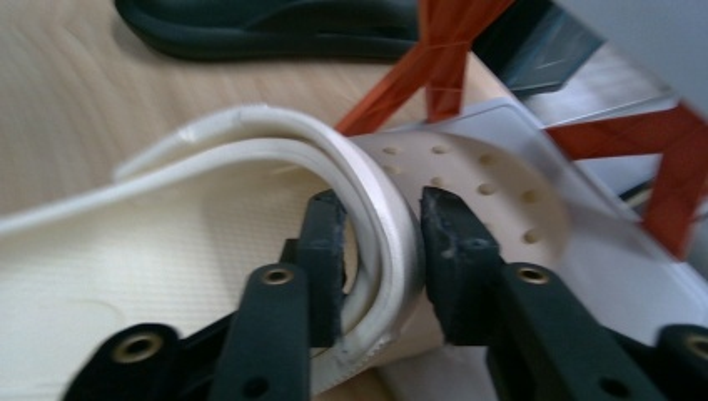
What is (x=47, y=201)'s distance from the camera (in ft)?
0.574

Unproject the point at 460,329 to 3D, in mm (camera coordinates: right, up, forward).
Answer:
(23, -27, 77)

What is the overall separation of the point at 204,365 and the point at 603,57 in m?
2.745

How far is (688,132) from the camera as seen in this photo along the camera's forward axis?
0.818ft

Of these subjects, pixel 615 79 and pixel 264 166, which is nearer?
pixel 264 166

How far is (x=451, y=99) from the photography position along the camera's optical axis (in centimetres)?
26.2

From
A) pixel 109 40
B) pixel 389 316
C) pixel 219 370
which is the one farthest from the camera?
pixel 109 40

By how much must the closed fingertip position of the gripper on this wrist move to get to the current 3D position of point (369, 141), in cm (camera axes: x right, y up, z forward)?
(0.1, 4.0, 9.7)

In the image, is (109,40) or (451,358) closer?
(451,358)

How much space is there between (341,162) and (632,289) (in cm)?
25.8

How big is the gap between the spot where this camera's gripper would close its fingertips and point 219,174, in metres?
0.070

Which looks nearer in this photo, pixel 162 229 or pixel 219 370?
pixel 219 370

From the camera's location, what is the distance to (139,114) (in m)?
0.218

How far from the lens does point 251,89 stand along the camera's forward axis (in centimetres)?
25.8

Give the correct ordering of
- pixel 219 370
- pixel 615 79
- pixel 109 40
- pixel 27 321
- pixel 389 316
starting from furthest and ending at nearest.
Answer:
1. pixel 615 79
2. pixel 109 40
3. pixel 27 321
4. pixel 389 316
5. pixel 219 370

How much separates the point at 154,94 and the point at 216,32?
58mm

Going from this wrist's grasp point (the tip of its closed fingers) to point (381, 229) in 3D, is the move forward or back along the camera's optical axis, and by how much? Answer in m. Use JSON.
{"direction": "back", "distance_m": 0.023}

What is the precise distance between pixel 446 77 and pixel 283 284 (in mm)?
203

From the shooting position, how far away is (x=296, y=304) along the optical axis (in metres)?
0.063

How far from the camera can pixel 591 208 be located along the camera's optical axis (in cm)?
28.7

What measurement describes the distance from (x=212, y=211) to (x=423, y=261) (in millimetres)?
112

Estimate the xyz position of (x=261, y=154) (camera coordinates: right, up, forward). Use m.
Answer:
(-0.031, 0.015, 0.122)

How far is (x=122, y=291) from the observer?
0.528ft

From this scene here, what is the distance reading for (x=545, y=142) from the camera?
1.034ft

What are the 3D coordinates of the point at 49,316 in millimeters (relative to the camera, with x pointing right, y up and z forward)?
(-119, -46, 141)

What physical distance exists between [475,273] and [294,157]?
6.4cm

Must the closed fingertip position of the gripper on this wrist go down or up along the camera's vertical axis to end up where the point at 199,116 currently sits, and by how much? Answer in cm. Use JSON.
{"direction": "up", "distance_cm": 6.0}
